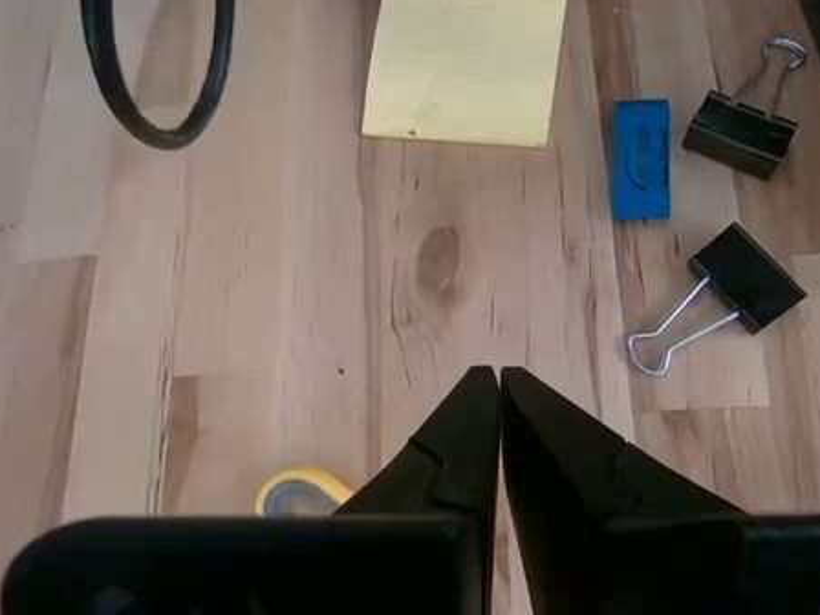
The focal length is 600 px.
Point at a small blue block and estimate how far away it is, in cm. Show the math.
Location: (643, 114)
Edge pixels: (614, 161), (668, 161)
Span in pixels = 668 - 614 = 54 px
Actual span ~ 1.9 cm
Depth = focal length * actual span / span in pixels = 600 * 1.9 / 54 = 21.1 cm
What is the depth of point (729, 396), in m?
0.193
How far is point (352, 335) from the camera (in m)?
0.226
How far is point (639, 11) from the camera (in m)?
0.236
